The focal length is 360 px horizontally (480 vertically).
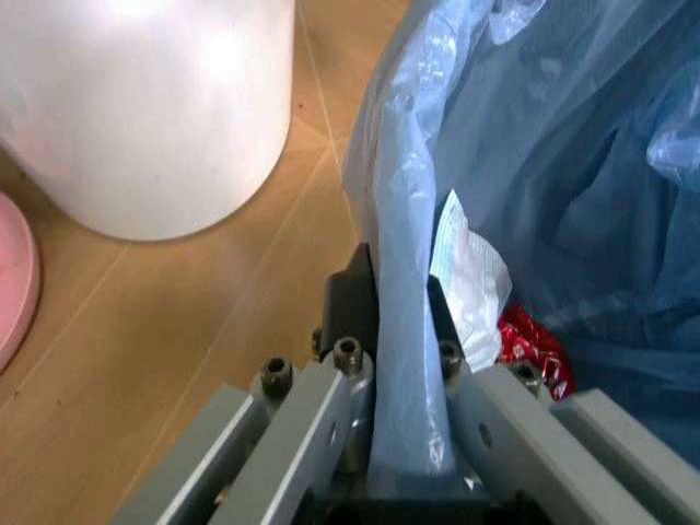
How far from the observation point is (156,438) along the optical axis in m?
0.363

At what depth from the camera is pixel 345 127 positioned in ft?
1.744

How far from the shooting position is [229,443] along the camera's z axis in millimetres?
77

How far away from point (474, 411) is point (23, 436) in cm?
44.8

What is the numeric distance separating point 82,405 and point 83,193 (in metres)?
0.164

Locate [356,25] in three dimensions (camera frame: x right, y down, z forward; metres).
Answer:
(0.014, -0.306, 0.607)

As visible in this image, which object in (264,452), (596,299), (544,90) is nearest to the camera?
(264,452)

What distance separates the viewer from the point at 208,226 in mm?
446

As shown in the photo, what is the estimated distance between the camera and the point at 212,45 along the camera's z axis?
0.936 ft

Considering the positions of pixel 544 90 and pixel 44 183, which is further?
pixel 44 183

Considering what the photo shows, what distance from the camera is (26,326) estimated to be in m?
0.370

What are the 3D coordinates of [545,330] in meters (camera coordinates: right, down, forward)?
(0.131, 0.033, 0.234)

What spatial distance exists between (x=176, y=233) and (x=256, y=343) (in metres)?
0.138

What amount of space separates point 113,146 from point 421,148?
1.025 feet

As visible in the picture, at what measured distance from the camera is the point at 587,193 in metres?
0.194

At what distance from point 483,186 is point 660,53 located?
0.084 meters

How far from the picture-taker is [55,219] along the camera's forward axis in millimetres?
421

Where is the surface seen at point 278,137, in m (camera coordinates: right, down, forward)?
(-0.089, -0.123, 0.457)

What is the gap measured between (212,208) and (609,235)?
14.99 inches

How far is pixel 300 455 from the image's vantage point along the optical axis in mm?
67

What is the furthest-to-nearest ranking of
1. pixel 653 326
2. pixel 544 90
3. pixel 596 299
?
pixel 596 299 → pixel 653 326 → pixel 544 90

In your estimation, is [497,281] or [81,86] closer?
[497,281]

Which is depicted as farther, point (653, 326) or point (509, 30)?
point (653, 326)
